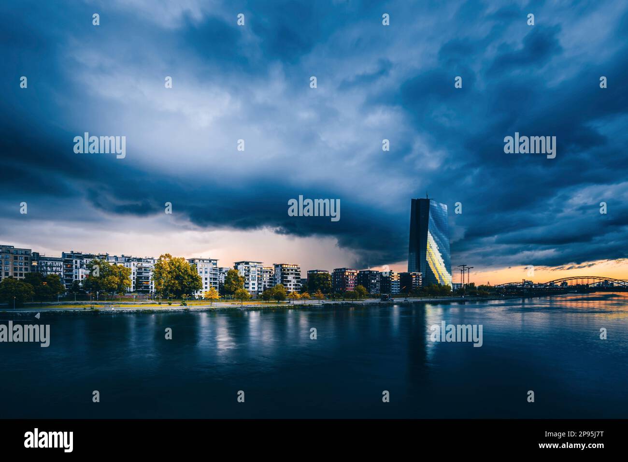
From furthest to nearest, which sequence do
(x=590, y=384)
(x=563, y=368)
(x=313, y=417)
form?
(x=563, y=368), (x=590, y=384), (x=313, y=417)

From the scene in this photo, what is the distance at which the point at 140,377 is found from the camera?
39781 mm

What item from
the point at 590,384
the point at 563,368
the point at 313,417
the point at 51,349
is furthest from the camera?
the point at 51,349

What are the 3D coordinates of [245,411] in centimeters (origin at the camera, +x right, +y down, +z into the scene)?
(-610, 1595, 3005)

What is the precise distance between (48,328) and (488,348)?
290 feet

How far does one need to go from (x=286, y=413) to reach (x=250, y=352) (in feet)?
84.4

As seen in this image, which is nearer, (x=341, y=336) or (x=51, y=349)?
(x=51, y=349)

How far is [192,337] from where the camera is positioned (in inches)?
2630

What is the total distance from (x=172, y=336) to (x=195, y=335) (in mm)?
4499

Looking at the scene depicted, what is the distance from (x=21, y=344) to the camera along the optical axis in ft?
194

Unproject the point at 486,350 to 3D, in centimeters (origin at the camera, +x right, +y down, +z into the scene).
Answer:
(2872, 1994, 5653)

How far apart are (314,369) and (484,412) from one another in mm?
20527

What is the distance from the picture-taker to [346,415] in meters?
28.8

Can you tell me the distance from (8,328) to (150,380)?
5823cm

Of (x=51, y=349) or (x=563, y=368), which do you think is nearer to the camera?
(x=563, y=368)

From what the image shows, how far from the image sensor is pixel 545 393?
3488 centimetres

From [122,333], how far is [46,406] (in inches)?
1683

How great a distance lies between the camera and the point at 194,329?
3061 inches

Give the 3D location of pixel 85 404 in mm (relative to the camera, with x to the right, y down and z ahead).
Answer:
(-21096, 16050, 31328)

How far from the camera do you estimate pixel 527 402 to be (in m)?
32.5

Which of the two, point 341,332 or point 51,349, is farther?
point 341,332

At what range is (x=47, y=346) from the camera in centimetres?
5581

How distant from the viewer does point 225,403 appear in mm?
31844
